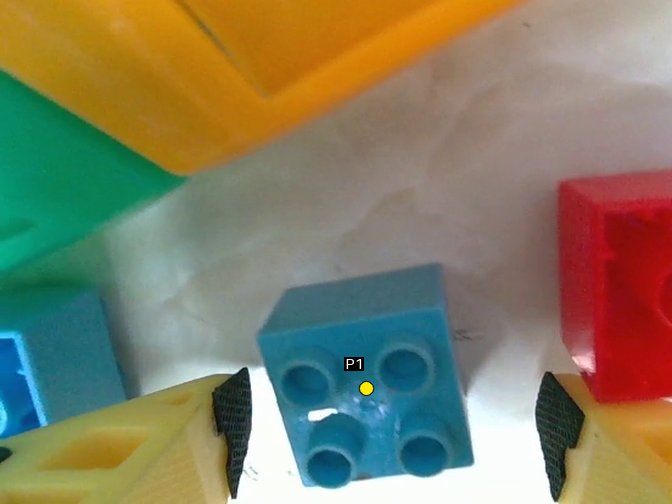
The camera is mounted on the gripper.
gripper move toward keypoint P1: Left 0cm; up 1cm; back 1cm.
